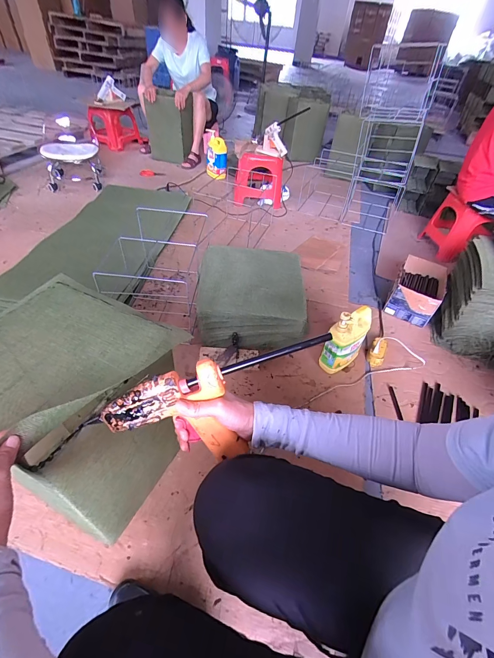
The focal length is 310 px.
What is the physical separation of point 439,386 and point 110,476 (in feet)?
3.252

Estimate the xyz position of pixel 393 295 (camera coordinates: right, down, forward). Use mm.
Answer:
(568, -131, 1196)

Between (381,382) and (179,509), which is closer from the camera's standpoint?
(179,509)

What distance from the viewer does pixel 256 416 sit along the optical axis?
407 millimetres

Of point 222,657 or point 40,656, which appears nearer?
point 40,656

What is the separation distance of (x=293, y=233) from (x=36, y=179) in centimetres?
156.4

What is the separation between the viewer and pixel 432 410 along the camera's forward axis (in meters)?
0.951

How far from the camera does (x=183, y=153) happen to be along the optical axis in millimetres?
2213

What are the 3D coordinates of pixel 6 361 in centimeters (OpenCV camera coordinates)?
(-36.5, 4.9, 46.8)

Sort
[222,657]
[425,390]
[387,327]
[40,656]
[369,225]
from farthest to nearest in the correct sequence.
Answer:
[369,225] > [387,327] > [425,390] > [222,657] > [40,656]

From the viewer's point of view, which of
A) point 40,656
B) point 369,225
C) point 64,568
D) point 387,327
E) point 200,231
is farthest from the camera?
point 369,225

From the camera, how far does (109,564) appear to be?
628mm

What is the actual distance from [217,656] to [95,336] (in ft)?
1.392

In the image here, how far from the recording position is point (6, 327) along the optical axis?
0.510m

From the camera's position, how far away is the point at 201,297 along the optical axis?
0.939 metres

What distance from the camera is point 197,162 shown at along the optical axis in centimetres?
225.1

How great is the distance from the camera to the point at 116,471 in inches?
21.09

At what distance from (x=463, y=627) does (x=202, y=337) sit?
90.1cm

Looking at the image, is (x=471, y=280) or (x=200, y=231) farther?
(x=200, y=231)

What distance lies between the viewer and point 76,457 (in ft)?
1.365

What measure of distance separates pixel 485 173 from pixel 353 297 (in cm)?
79.3

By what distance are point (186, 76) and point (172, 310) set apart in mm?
1994

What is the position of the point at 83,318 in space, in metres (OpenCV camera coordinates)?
(-0.283, -0.018, 0.534)
